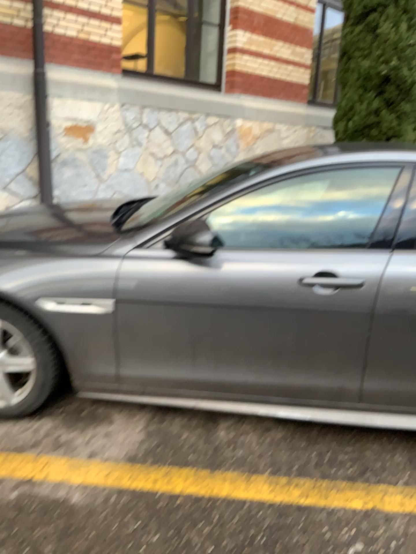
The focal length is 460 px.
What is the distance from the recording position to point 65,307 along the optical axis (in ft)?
6.81

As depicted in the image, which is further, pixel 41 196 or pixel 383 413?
pixel 41 196

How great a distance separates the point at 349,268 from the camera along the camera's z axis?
195 centimetres

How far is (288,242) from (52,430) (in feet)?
4.73

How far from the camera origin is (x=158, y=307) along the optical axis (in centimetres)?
203

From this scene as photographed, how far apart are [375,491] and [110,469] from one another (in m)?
1.13

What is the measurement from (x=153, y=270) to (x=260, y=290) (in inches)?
18.5

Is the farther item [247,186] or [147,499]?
[247,186]

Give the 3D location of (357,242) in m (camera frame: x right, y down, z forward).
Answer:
(0.65, -0.12, 2.00)

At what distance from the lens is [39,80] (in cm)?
440

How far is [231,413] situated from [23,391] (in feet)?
3.36

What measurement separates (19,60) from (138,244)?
129 inches

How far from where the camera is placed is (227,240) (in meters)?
2.01

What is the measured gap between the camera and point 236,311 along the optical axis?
1989 millimetres

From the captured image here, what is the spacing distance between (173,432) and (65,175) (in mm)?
3435

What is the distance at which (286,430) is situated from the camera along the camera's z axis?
7.64ft

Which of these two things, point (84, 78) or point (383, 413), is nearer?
point (383, 413)

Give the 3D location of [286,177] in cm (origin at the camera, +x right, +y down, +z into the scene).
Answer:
(35, -42, 209)

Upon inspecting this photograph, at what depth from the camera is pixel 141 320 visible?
6.74ft

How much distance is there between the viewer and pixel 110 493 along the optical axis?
6.16 feet

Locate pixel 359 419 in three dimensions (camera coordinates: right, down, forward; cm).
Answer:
(69, 67, 210)

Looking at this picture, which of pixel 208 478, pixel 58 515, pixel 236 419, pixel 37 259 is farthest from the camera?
pixel 236 419

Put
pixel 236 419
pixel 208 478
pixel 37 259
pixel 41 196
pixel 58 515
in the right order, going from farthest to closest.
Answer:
pixel 41 196
pixel 236 419
pixel 37 259
pixel 208 478
pixel 58 515
